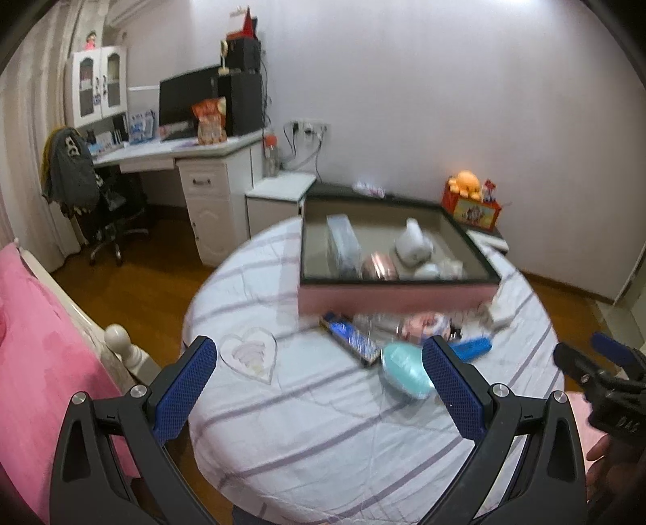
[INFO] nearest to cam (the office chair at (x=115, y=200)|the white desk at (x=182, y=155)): The white desk
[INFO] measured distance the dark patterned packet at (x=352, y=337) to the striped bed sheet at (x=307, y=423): 4.1 inches
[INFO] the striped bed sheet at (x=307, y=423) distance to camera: 7.5 inches
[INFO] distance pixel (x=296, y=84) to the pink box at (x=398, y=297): 55.6 inches
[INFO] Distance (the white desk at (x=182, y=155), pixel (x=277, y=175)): 23.9 inches
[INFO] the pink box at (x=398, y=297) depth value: 11.3 inches
